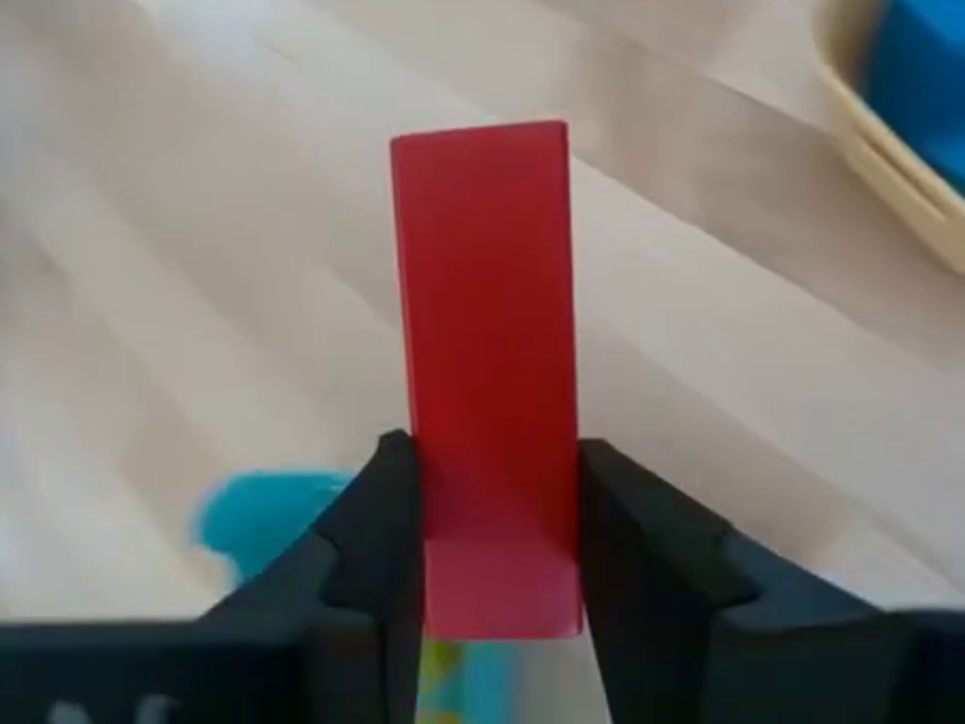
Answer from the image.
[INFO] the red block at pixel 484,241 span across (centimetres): 2
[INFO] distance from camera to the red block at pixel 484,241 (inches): 4
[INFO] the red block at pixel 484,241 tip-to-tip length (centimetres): 7
